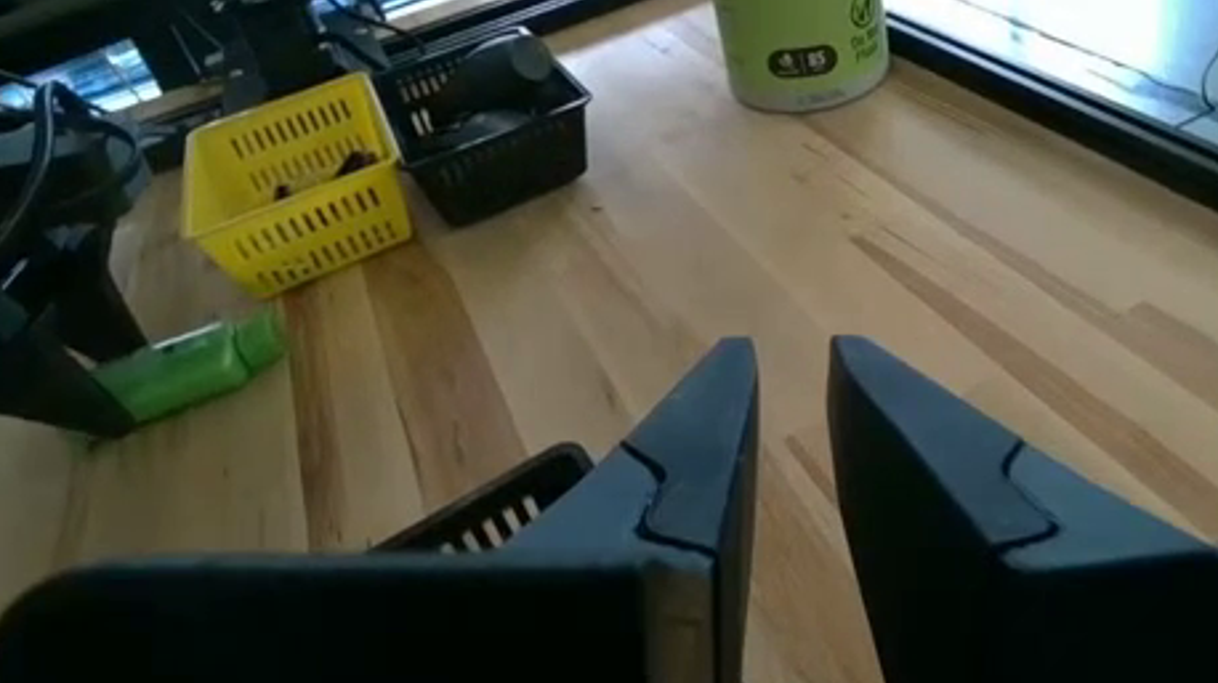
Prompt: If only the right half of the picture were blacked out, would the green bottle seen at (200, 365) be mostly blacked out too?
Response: No.

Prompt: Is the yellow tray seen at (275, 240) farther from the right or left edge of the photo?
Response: Right.

